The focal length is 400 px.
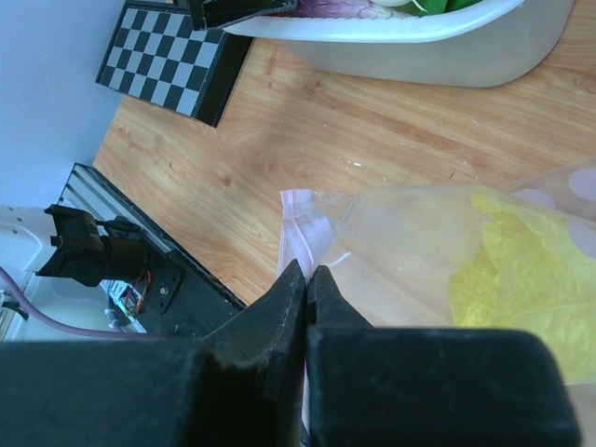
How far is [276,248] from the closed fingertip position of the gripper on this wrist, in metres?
0.34

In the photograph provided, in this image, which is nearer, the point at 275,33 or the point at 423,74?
the point at 275,33

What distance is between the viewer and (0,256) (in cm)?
45.9

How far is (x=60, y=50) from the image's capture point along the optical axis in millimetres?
699

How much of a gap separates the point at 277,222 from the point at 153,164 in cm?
28.4

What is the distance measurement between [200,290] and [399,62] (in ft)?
1.22

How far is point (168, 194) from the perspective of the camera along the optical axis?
0.62 meters

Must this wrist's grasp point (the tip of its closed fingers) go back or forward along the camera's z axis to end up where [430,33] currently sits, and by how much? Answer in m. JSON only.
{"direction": "forward", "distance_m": 0.103}

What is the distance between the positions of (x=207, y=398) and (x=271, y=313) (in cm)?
5.4

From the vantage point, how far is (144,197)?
658 millimetres

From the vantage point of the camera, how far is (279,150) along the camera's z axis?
50.8 centimetres

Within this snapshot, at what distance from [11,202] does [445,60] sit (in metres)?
0.78

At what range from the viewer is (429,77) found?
14.77 inches

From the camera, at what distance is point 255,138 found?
1.761 feet

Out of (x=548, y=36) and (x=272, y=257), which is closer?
(x=548, y=36)

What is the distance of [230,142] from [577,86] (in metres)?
0.41

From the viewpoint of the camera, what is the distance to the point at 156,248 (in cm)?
60.2

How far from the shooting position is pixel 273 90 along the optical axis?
0.53m

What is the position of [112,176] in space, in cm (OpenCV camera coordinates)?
(-32.6, -8.3, 72.6)

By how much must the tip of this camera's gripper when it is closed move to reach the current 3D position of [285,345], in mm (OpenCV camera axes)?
(-7, 7, -71)

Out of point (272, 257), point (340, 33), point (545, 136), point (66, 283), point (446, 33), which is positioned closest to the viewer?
point (446, 33)

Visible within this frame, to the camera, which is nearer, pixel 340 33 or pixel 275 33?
pixel 340 33

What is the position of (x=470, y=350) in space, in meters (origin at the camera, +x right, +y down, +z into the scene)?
(0.014, 0.011, 0.032)

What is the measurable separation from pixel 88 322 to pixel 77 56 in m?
0.46

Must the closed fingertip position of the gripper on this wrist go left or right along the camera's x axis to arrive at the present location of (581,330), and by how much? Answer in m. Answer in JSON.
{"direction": "right", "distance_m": 0.210}

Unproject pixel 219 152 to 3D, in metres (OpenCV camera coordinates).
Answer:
(-0.110, -0.101, 0.575)

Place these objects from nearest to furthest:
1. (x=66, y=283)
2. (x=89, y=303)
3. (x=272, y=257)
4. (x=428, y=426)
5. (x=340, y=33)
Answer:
1. (x=428, y=426)
2. (x=340, y=33)
3. (x=272, y=257)
4. (x=89, y=303)
5. (x=66, y=283)
